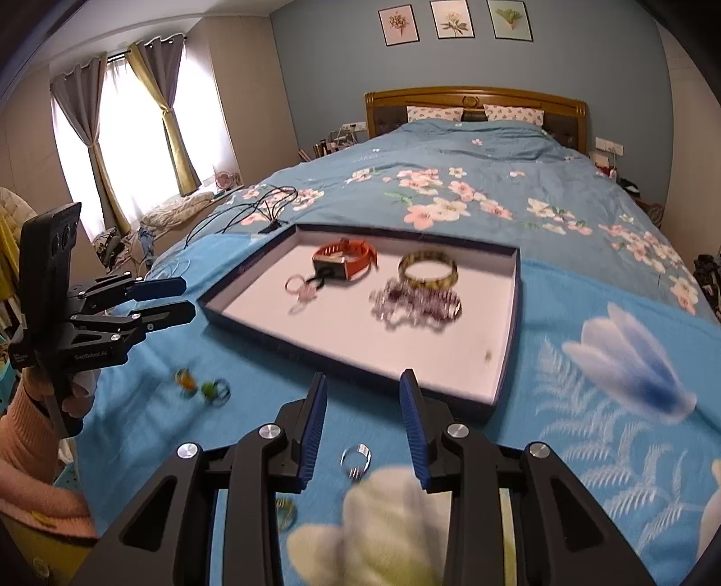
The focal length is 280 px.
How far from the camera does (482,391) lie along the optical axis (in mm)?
175

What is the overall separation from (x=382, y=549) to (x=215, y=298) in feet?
0.958

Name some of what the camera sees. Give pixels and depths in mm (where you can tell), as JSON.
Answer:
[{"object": "gold-toned ring", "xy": [285, 507]}, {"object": "silver ring", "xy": [356, 460]}, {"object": "dark-rimmed white tray", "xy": [458, 360], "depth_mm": 198}, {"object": "green ring", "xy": [214, 389]}, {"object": "orange-green ring", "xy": [185, 379]}, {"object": "mottled bangle", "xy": [427, 271]}]

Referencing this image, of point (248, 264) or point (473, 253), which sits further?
point (248, 264)

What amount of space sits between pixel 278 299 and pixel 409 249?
159 mm

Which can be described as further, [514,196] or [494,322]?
[514,196]

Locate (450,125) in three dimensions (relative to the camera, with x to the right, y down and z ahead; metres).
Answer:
(0.606, -1.280, 1.509)

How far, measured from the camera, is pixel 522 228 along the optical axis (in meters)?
0.483

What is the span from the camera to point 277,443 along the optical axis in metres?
0.073

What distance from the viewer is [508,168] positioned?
0.902 m

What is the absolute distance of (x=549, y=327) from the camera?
202 millimetres

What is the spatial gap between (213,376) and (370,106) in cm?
250.9

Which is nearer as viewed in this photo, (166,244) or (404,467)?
(404,467)

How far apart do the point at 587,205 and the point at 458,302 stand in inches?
31.06

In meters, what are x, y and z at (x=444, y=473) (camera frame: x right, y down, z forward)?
(0.023, 0.044, 0.064)

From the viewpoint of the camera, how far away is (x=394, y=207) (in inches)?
21.75

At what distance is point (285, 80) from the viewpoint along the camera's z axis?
6.750 ft

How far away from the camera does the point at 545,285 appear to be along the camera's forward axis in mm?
237
